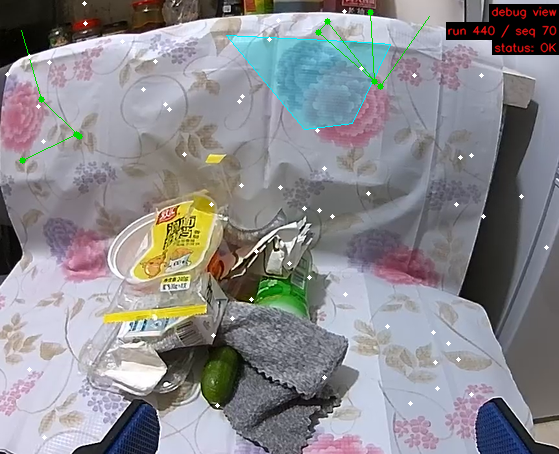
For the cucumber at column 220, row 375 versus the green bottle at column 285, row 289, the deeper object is the green bottle.
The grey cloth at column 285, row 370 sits 35.7 centimetres from the camera.
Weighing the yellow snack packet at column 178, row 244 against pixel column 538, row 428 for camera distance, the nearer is the yellow snack packet at column 178, row 244.
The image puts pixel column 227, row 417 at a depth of 34.5 centimetres.
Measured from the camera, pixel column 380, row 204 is 52.8 centimetres away.
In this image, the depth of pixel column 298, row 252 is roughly 45.1 centimetres.
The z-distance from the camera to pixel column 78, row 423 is 32.8 centimetres.
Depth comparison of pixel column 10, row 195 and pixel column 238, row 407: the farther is pixel column 10, row 195.
